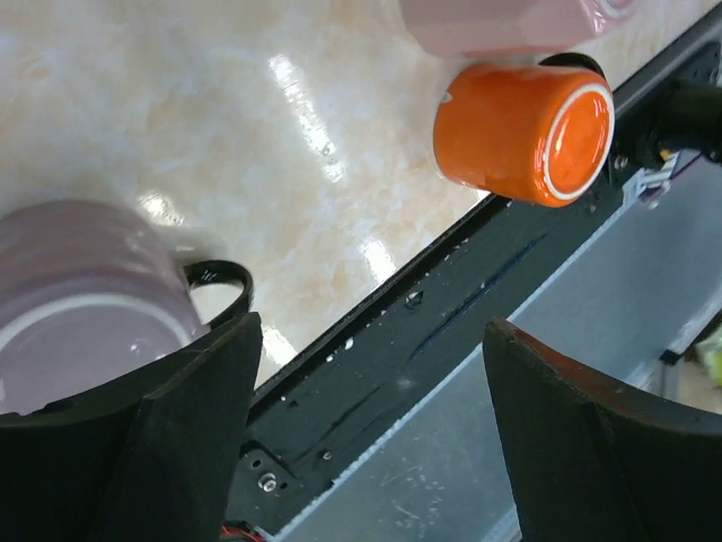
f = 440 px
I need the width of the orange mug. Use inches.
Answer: 3.2 in.
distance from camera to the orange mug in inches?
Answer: 10.0 in.
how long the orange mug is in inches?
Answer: 4.5 in.
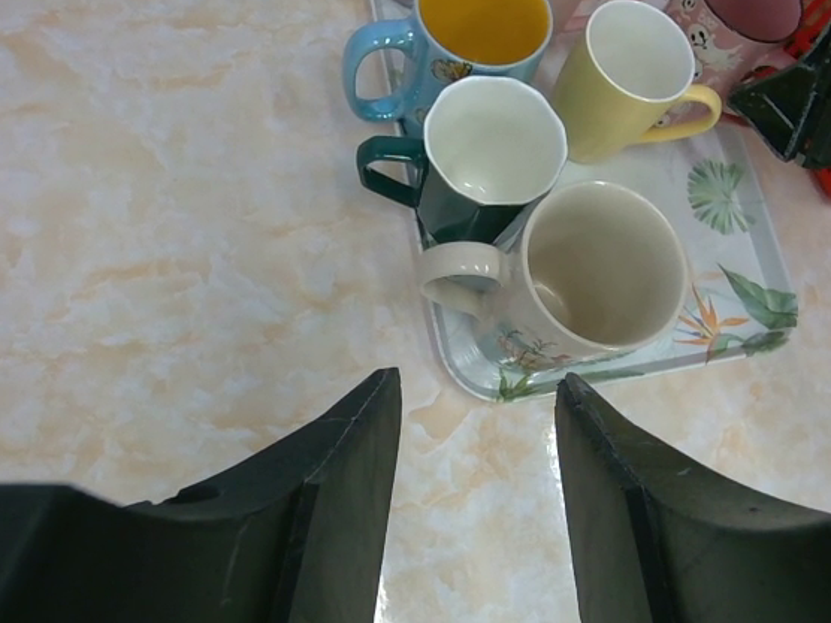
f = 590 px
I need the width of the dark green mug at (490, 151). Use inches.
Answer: 2.9 in.
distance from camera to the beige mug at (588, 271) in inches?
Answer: 14.9 in.
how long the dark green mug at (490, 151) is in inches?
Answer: 4.3 in.
